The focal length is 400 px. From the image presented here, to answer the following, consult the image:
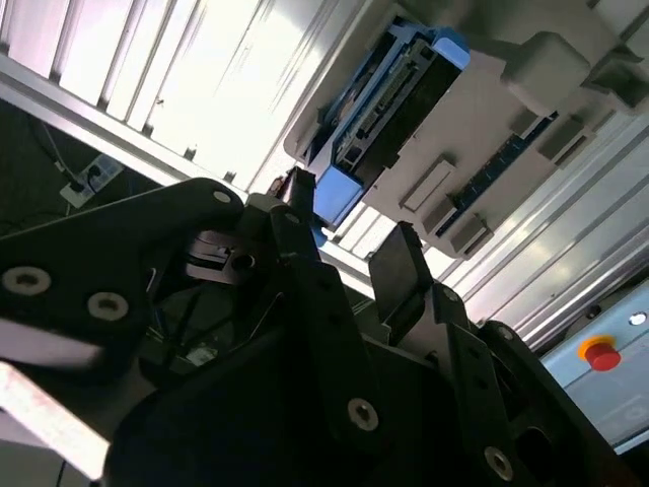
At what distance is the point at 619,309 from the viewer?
394 millimetres

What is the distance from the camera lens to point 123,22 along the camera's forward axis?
0.305 metres

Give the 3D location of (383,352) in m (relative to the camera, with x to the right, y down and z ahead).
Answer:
(0.014, 0.025, 0.091)

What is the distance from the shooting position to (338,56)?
1.026 feet

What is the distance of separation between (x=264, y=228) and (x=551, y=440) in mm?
89

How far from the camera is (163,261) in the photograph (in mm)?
91

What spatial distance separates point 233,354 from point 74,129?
354 millimetres

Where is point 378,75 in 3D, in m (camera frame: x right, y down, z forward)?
(0.029, -0.087, 0.211)

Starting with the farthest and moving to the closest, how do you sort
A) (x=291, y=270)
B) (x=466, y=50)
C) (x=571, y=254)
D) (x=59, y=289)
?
1. (x=571, y=254)
2. (x=466, y=50)
3. (x=291, y=270)
4. (x=59, y=289)

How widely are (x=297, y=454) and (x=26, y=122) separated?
1.460m

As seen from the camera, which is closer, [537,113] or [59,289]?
[59,289]

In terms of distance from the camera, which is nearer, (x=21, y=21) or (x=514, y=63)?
(x=514, y=63)

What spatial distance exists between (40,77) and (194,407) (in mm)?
370

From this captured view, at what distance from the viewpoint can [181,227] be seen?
0.304 ft

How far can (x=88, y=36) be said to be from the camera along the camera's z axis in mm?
310

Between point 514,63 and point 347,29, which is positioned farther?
point 347,29

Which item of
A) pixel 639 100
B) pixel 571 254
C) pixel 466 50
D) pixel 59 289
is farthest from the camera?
pixel 571 254

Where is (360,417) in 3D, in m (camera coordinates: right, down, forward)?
(0.006, 0.029, 0.066)

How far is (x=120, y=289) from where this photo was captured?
0.069 meters

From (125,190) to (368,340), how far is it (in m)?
1.350

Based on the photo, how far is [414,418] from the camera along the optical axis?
7.8 cm

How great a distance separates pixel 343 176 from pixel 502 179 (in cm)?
22.2

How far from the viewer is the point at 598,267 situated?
1.365 ft
